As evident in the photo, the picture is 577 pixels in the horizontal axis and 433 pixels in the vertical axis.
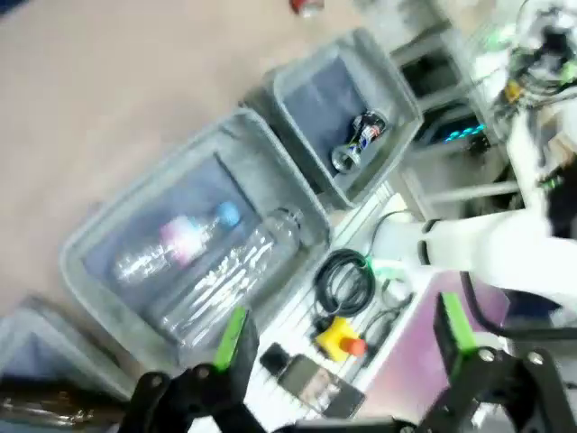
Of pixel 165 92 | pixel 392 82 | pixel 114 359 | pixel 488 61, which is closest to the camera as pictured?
pixel 114 359

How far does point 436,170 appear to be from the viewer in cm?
201.6

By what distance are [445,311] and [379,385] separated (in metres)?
0.691

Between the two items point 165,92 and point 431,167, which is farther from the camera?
point 431,167

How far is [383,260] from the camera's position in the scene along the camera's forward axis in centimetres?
73.3

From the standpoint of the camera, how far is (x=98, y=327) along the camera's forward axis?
343mm

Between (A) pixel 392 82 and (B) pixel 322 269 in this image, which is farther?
(B) pixel 322 269

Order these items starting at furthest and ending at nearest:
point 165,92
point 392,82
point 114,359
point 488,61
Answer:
1. point 488,61
2. point 392,82
3. point 165,92
4. point 114,359

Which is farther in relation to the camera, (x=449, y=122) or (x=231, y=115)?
(x=449, y=122)

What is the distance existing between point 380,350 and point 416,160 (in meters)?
1.450

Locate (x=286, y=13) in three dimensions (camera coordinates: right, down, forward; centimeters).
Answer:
(-0.4, -38.1, 51.6)

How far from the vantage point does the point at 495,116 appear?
136.3 centimetres

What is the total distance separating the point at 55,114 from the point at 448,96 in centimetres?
158.9

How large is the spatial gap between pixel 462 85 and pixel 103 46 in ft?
4.872

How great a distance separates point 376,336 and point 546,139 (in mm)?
1788

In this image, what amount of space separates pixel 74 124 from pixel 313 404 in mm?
582

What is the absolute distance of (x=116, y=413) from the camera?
0.322m

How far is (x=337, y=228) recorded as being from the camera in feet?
2.350

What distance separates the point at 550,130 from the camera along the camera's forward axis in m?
1.507

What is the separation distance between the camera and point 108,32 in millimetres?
355

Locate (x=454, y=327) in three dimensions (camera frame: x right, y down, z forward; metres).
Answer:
(0.063, 0.040, 0.109)

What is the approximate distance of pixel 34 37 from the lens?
0.966 ft

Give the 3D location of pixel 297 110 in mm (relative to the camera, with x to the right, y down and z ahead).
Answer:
(14, -179, 508)
